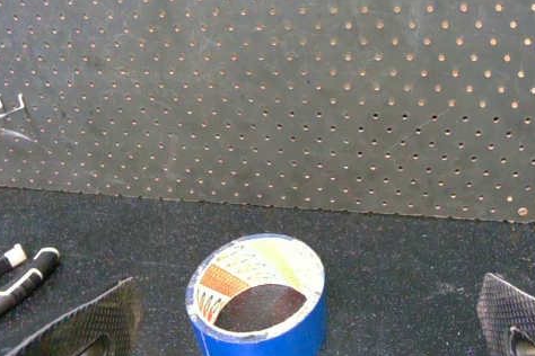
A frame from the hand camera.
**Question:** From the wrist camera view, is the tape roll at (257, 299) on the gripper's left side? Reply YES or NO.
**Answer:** YES.

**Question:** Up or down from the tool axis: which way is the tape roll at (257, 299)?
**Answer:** Down.

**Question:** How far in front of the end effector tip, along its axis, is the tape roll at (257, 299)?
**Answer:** Approx. 0.134 meters.

